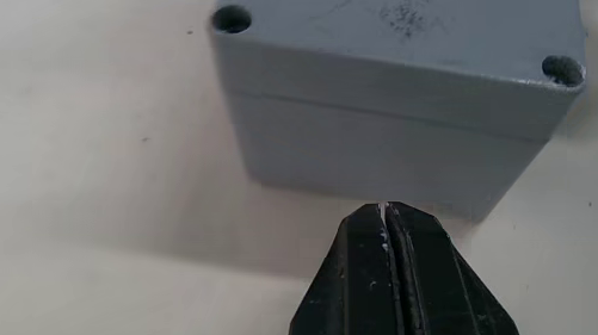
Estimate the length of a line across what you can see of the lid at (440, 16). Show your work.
Actual size ≈ 6.9 cm
Opposite edges: (215, 16), (578, 16)
Size in the image = 578 - 215 = 363 px
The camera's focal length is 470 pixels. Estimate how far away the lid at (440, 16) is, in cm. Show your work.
Distance = focal length · actual size / size in the image = 470 · 6.9 / 363 = 8.9 cm
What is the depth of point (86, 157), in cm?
13.0
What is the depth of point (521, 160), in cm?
10.2
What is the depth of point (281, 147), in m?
0.11
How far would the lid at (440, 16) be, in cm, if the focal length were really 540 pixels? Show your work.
Distance = focal length · actual size / size in the image = 540 · 6.9 / 363 = 10.3 cm
